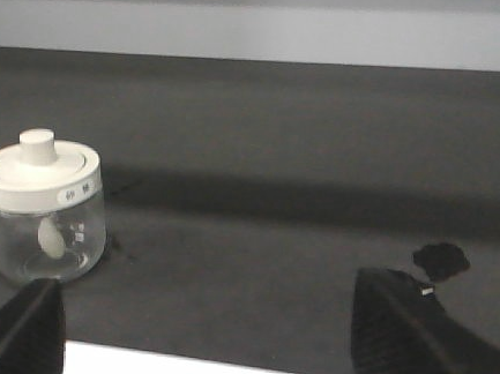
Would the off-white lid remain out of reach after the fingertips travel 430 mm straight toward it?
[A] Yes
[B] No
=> [B]
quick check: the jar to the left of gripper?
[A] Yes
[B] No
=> [A]
